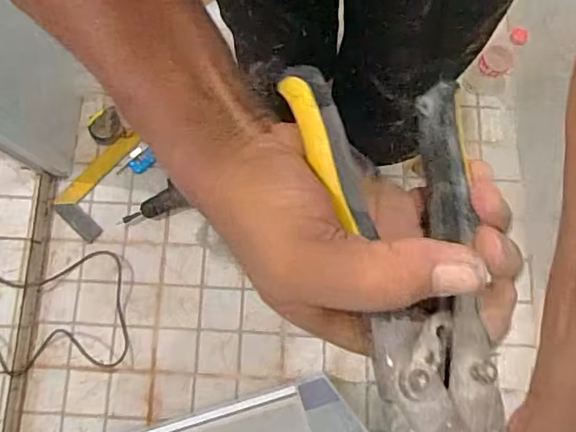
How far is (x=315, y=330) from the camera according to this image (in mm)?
233

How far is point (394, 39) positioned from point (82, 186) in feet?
2.644

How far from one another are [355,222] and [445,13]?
450mm

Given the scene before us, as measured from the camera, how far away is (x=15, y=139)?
958mm

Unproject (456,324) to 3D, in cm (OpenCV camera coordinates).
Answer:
(6.9, 4.3, 23.7)

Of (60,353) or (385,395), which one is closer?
(385,395)

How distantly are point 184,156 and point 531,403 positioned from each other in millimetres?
172

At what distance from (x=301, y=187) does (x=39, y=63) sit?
3.133 ft

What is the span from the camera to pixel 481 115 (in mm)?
1237

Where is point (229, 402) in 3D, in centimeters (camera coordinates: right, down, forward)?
(-11.4, 34.8, 108.8)

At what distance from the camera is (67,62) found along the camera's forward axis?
1162 mm

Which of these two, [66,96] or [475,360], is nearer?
[475,360]

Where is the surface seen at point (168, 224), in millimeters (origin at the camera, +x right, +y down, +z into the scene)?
(-256, 14, 1169)

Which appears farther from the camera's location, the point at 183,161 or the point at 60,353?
the point at 60,353

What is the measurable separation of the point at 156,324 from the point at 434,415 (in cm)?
97.0

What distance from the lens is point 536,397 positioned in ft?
0.729

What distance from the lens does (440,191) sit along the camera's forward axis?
261 mm

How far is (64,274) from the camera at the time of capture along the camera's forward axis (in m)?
1.129

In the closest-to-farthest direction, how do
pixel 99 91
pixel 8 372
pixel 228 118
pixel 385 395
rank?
pixel 385 395, pixel 228 118, pixel 8 372, pixel 99 91

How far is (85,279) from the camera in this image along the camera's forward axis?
1.132 metres

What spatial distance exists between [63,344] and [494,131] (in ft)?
3.319

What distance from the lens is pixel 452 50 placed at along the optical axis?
64.4 cm

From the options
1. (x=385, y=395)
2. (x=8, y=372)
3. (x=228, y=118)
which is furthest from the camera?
(x=8, y=372)
